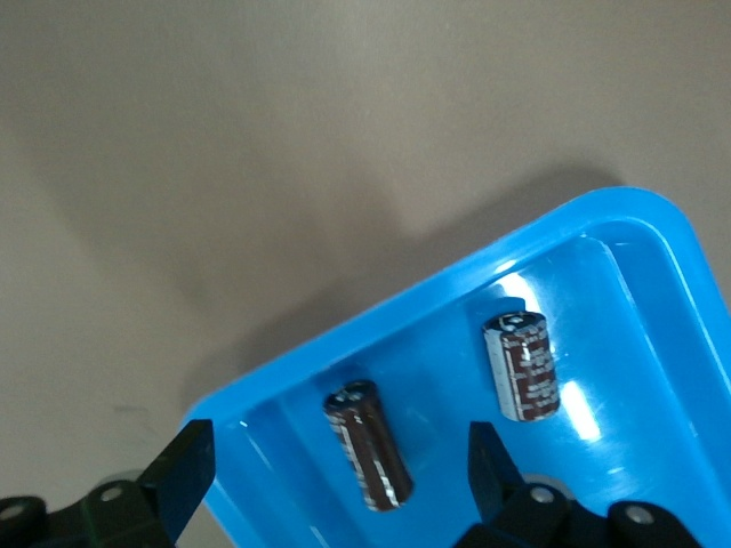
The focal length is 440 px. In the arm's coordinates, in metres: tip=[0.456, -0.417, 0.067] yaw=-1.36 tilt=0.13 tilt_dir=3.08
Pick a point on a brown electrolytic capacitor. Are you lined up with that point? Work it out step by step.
Brown electrolytic capacitor: at (354, 410)
Where the gripper would land: (354, 366)
Gap right in the picture ≈ 0.002 m
Gap up in the picture ≈ -0.011 m
Picture right, in the arm's axes = (cos(yaw), sin(yaw)) = (cos(-1.36), sin(-1.36)) = (0.209, -0.978)
Picture up, in the arm's axes = (-sin(yaw), cos(yaw)) = (0.978, 0.209)
Move = gap right * picture right + gap up * picture up = 0.002 * (0.209, -0.978) + (-0.011) * (0.978, 0.209) = (-0.010, -0.004) m
Target = tip + move = (0.456, -0.417) + (-0.010, -0.004) = (0.446, -0.421) m
Distance to move = sqrt((-0.010)^2 + (-0.004)^2) = 0.011 m
Lined up (within 0.02 m)? 0.011 < 0.02, so yes
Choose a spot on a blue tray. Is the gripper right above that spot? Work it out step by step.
Blue tray: at (612, 267)
Where the gripper would land: (354, 366)
Gap right in the picture ≈ 0.130 m
Gap up in the picture ≈ 0.052 m
Picture right, in the arm's axes = (cos(yaw), sin(yaw)) = (cos(-1.36), sin(-1.36)) = (0.209, -0.978)
Picture up, in the arm's axes = (-sin(yaw), cos(yaw)) = (0.978, 0.209)
Move = gap right * picture right + gap up * picture up = 0.130 * (0.209, -0.978) + 0.052 * (0.978, 0.209) = (0.078, -0.116) m
Target = tip + move = (0.456, -0.417) + (0.078, -0.116) = (0.534, -0.533) m
Distance to move = sqrt(0.078^2 + (-0.116)^2) = 0.140 m
Lined up (within 0.02 m)? 0.140 >= 0.02, so no
